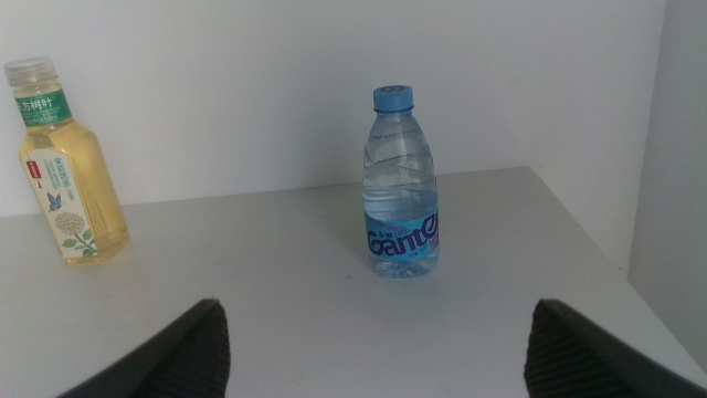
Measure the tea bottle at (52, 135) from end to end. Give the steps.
Actual size ≈ 20.4 cm
Edge pixels: (24, 60), (99, 260)
Size in the image = √((99 − 24)² + (260 − 60)²) = 214 px
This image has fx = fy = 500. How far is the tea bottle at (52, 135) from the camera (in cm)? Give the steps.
Depth = focal length × actual size / size in the image = 500 × 20.4 / 214 = 47.7 cm
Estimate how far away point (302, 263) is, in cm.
47.8
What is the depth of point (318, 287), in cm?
44.0
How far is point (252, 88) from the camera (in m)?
0.591
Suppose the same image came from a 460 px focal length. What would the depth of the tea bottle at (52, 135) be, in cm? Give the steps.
Depth = focal length × actual size / size in the image = 460 × 20.4 / 214 = 43.9 cm
